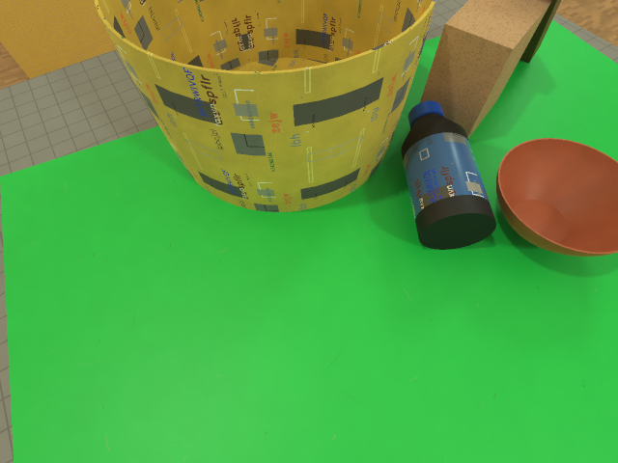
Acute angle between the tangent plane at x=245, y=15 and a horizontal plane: 86°
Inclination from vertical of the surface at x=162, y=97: 2°
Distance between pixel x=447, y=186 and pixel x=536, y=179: 107 mm
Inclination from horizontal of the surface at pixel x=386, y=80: 89°
